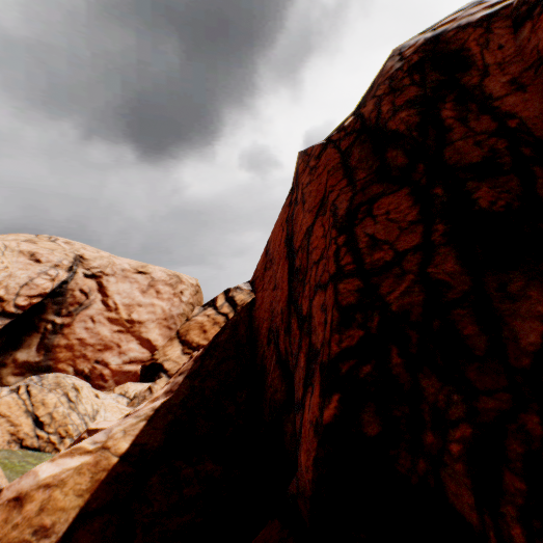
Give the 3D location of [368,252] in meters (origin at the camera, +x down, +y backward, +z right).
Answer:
(-0.34, -6.07, 1.76)

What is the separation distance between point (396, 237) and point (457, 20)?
21.6 feet

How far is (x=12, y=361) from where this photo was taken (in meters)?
31.9

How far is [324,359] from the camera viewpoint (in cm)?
574

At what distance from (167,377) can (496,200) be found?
3402 centimetres

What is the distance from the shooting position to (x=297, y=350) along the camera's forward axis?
787 cm

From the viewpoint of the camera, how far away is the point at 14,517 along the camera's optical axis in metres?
8.23

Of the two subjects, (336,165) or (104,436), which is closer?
(336,165)

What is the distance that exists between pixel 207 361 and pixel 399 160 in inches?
359

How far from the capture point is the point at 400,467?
480 cm

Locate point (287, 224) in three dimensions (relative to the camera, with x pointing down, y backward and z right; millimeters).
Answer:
(-1588, -11228, 529)

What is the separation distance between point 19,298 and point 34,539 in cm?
3087

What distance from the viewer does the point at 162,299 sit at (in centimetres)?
4109

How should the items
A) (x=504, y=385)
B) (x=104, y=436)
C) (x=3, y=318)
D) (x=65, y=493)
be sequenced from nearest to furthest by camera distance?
(x=504, y=385) < (x=65, y=493) < (x=104, y=436) < (x=3, y=318)

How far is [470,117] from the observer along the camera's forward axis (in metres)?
6.68

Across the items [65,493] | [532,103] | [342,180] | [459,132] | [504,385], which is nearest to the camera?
[504,385]

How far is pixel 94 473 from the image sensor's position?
903 centimetres

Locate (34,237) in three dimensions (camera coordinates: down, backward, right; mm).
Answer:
(-4203, -40075, -28870)

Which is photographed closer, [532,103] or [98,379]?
[532,103]

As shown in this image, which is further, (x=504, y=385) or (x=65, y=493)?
(x=65, y=493)

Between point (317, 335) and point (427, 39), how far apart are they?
8127mm

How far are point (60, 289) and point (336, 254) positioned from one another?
125 feet

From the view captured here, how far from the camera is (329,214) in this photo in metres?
7.54
